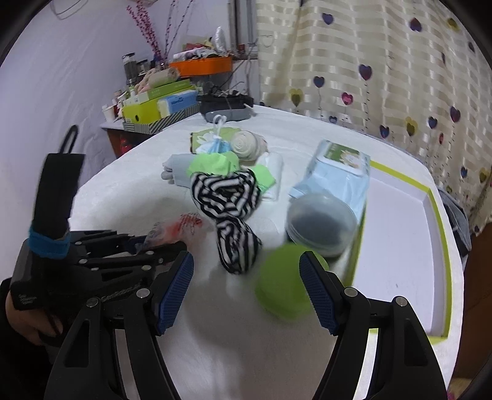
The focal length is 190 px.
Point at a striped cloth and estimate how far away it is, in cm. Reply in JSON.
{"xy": [228, 199], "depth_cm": 21.4}
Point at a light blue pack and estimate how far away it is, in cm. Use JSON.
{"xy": [337, 168], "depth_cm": 20.4}
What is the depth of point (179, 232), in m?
0.195
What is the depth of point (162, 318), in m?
0.062
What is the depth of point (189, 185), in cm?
28.1
